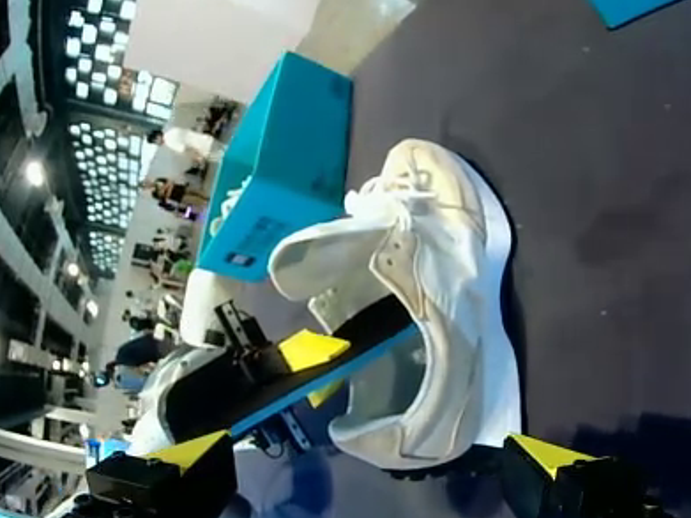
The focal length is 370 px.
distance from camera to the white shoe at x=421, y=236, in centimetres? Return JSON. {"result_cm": 23.8}
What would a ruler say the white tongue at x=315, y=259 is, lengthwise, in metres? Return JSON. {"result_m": 0.078}
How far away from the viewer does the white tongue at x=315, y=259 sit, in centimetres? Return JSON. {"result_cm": 22.4}
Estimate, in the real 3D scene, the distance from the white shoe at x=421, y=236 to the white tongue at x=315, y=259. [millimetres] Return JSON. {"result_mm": 70}
